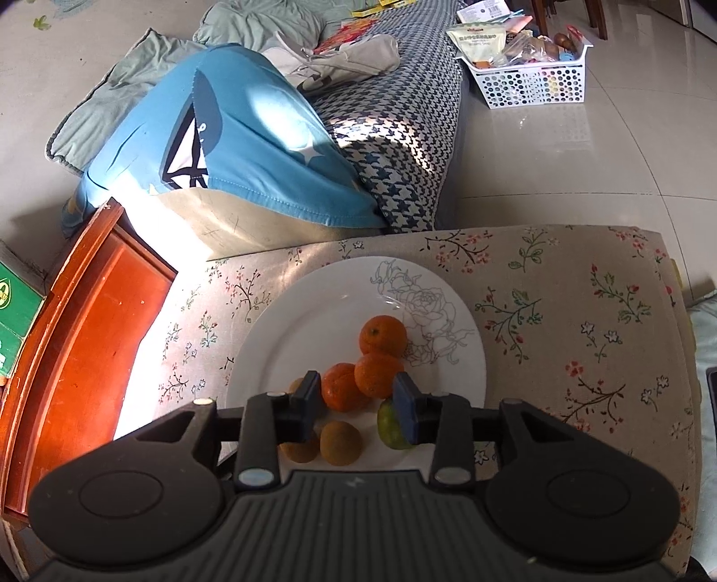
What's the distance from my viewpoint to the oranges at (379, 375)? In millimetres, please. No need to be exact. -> Approximately 188mm.
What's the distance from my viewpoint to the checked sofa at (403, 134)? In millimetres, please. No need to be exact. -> Approximately 434mm.
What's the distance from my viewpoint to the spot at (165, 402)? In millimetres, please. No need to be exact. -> Approximately 327mm.
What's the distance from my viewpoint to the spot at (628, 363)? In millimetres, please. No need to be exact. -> Approximately 149mm.
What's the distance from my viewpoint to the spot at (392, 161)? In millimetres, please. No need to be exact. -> Approximately 391mm.
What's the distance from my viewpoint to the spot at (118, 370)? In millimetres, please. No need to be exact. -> Approximately 371mm.
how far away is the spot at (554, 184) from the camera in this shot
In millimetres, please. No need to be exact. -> It's roughly 657mm from the lens.
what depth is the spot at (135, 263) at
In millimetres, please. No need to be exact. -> The camera is 402mm from the spot at (135, 263).
